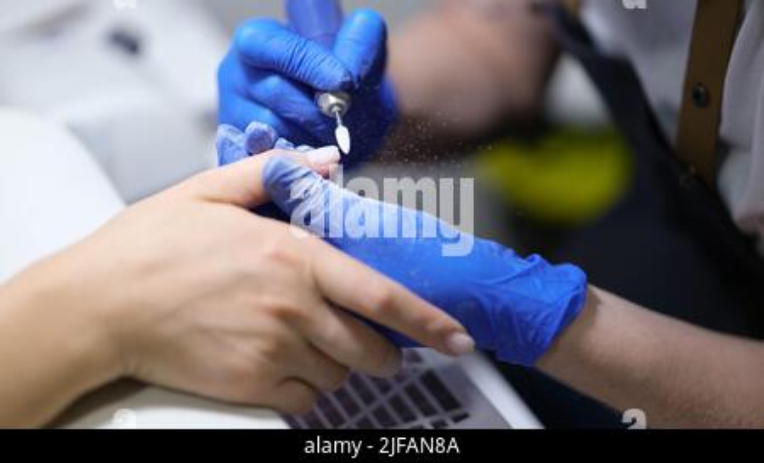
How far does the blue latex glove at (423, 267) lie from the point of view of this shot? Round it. Approx. 0.59 m
